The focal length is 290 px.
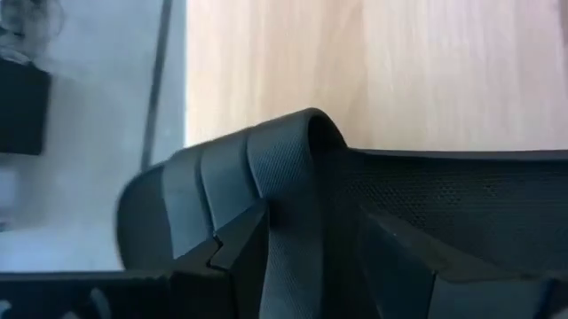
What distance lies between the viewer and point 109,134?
1731 mm

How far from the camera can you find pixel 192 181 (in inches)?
4.56

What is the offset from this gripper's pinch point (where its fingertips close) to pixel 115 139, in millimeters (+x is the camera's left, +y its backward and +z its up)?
(1029, -1594, 153)

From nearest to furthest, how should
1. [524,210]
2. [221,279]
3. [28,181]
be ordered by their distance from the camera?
[221,279]
[524,210]
[28,181]

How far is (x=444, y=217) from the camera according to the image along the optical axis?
0.328 feet

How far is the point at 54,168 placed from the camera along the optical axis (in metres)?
1.922

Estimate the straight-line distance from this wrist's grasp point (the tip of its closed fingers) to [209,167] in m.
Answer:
0.044

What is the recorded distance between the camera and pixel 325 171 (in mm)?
101

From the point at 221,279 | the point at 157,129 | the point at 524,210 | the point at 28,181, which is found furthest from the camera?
the point at 28,181

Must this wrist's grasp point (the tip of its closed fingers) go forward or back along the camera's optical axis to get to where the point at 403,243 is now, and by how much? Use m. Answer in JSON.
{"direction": "back", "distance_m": 0.040}

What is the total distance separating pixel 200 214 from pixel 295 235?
40 mm

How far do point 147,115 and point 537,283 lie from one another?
1.799 metres

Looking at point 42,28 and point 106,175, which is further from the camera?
point 42,28

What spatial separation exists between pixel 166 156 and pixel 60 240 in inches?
40.10

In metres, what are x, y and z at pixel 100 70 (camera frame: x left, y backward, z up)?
(1.191, -1.825, 0.588)

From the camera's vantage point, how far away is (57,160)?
191.7 centimetres

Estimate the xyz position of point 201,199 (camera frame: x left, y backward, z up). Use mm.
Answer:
(34, -114, -15)

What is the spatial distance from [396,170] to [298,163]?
0.034m

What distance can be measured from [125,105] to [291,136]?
6.222 ft

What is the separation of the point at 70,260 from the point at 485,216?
226.9 cm

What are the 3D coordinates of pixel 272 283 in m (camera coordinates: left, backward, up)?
(0.005, -0.106, -0.045)

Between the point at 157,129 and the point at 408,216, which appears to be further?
the point at 157,129

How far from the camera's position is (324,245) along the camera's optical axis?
99mm

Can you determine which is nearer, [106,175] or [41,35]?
[106,175]

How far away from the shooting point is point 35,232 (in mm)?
1938

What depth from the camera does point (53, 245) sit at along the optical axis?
1.853 metres

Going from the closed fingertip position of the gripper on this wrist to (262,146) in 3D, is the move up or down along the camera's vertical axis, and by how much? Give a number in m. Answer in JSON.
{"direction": "up", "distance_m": 0.025}
